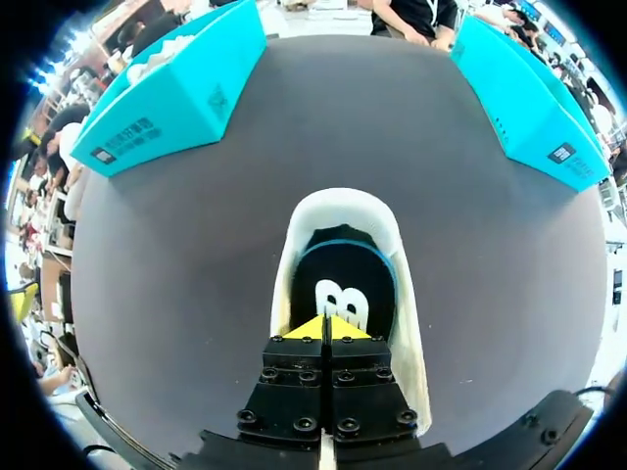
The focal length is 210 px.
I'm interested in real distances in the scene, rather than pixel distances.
Query: distance from point [371, 100] to point [459, 249]?
Result: approximately 217 millimeters
Query: Tell me the distance between the camera and point [232, 270].
Result: approximately 192 millimeters
Query: point [185, 212] further than 300 millimeters from cam
Result: no
Query: Between point [307, 155] and point [232, 270], how far is it?
Result: approximately 146 millimeters
Query: Depth estimate for point [339, 168], please.
Result: approximately 207 millimeters
Query: Any idea how far point [339, 168] is from point [212, 216]?
Result: approximately 150 millimeters
Query: Please report the distance between the lens and point [371, 100].
Result: approximately 227 millimeters
